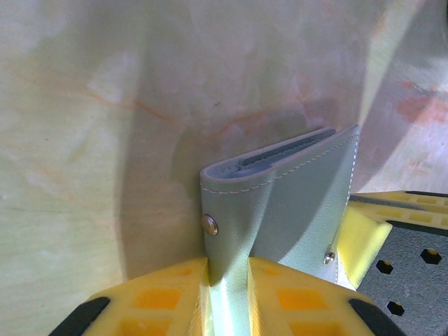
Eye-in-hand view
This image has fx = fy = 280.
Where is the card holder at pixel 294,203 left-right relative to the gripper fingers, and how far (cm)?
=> Right: 2.4 cm.
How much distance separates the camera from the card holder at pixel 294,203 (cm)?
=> ~9.8 cm.
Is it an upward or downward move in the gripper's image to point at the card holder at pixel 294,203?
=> Up.
